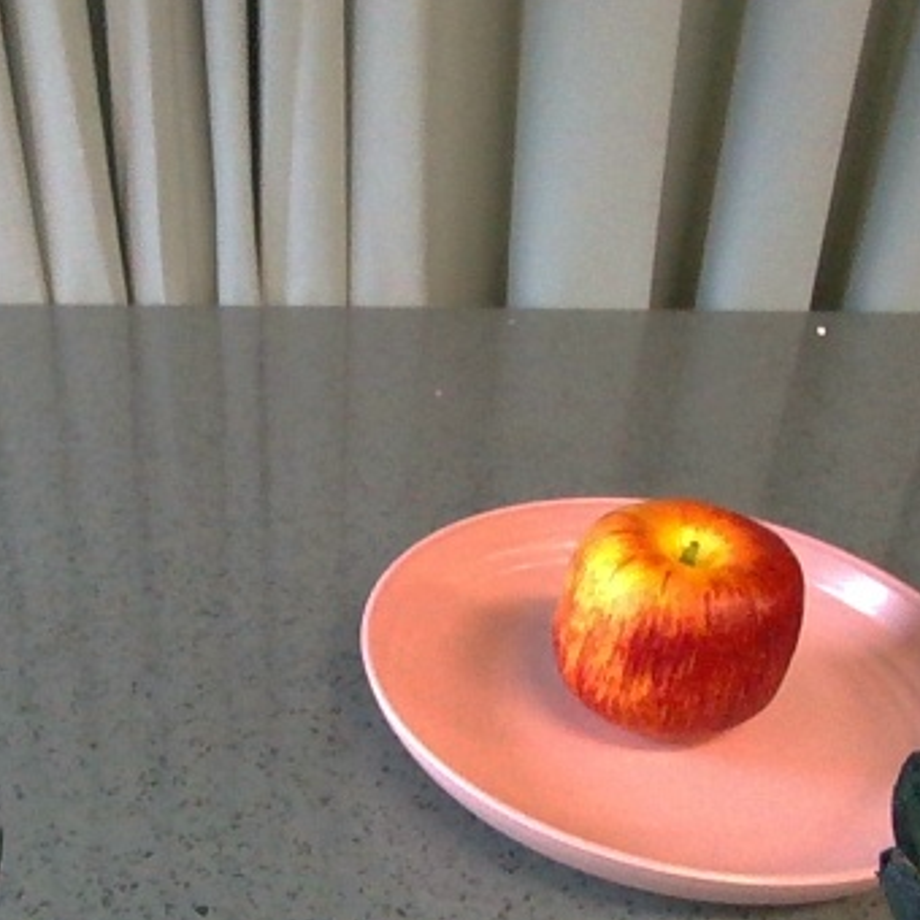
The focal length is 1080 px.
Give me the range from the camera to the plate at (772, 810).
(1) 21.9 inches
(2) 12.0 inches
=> 2
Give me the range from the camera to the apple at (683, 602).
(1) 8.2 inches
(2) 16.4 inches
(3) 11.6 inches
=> 3
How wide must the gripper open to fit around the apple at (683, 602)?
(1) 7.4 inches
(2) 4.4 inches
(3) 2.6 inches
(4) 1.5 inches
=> 3
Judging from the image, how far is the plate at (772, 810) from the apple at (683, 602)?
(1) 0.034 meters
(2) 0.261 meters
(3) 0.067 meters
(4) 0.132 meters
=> 3
